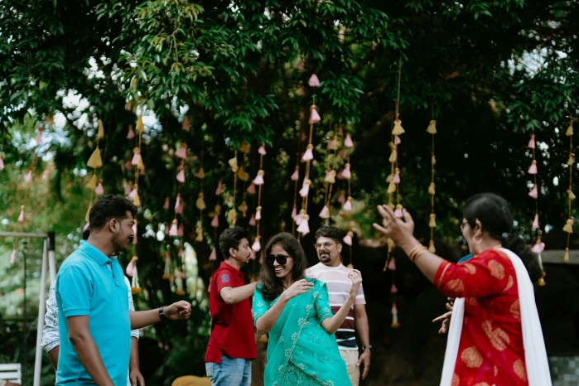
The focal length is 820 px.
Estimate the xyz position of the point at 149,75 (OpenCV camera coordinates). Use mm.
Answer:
(-1073, -898, 6278)

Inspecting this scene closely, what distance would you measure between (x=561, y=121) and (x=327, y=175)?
2.51 m

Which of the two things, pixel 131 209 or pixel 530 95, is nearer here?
pixel 131 209

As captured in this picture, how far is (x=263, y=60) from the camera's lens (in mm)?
8210

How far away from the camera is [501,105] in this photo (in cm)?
865

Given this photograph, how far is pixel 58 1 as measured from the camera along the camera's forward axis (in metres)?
7.04

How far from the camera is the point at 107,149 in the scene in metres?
9.06

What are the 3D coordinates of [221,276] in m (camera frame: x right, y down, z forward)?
(-0.42, 0.51, 5.03)

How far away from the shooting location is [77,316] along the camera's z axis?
2.95 m

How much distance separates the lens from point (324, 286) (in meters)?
4.26

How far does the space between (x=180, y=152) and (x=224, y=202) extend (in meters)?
2.09

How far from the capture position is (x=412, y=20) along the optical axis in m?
7.84

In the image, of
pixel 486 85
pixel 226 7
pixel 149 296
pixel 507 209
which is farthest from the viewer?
pixel 149 296

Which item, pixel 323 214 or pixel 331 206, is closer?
pixel 323 214

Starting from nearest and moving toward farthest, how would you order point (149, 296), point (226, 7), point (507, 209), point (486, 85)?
point (507, 209)
point (226, 7)
point (486, 85)
point (149, 296)

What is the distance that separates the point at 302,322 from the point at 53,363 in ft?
4.25

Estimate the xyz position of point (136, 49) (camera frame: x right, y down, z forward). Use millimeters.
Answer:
(-1182, -1108, 6319)

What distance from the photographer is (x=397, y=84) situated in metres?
7.72

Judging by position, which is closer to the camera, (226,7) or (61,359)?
(61,359)

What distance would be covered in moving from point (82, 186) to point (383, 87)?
4.51 metres

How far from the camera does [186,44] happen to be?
622cm

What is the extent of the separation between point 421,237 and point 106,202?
25.6 feet

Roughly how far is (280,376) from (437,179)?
6.13 metres
